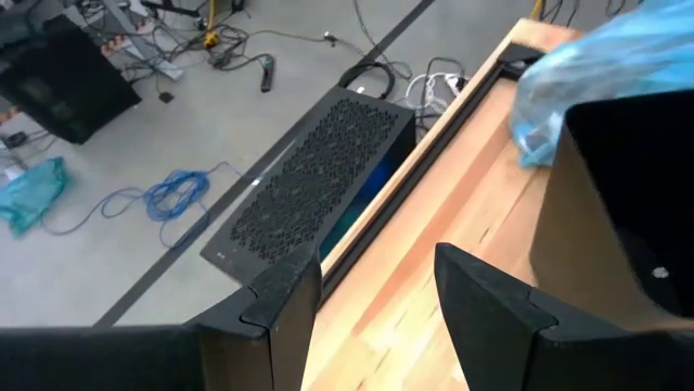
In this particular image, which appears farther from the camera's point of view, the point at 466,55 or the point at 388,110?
the point at 466,55

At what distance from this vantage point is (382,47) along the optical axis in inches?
78.82

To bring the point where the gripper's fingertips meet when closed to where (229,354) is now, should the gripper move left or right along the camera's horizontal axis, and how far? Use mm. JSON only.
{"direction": "left", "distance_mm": 25}

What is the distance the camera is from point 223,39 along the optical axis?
2331 mm

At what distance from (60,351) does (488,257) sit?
0.509m

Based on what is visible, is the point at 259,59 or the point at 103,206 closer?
the point at 103,206

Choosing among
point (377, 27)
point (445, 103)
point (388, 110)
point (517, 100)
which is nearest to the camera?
point (517, 100)

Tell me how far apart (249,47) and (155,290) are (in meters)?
1.574

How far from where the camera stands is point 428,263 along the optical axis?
49.8cm

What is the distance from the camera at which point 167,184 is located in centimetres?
171.6

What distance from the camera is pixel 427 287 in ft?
1.576

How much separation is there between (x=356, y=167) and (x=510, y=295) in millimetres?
787

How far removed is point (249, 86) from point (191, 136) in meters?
0.440

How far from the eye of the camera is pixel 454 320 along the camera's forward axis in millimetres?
91

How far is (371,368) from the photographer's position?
0.439 m

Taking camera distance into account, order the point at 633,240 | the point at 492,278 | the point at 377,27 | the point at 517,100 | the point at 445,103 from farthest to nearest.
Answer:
the point at 377,27 → the point at 445,103 → the point at 517,100 → the point at 633,240 → the point at 492,278

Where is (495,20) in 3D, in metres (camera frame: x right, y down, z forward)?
(0.816, -1.000, 1.952)

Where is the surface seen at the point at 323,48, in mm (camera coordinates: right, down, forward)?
(-155, -895, 2088)

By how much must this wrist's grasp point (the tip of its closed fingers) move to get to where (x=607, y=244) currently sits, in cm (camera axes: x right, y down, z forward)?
(18.4, 1.6, 15.2)

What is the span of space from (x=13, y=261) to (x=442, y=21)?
2527mm

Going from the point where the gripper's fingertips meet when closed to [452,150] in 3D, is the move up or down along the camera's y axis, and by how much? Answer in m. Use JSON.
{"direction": "up", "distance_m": 0.101}

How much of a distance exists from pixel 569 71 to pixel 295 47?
1908 mm

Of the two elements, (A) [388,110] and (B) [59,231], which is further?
(B) [59,231]

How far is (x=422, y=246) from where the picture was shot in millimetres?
513

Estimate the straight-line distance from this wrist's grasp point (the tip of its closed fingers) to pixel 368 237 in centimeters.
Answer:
41.9

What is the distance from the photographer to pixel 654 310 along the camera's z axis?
224 millimetres

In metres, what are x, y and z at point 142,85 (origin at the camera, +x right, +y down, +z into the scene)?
(-1.317, -0.721, 2.214)
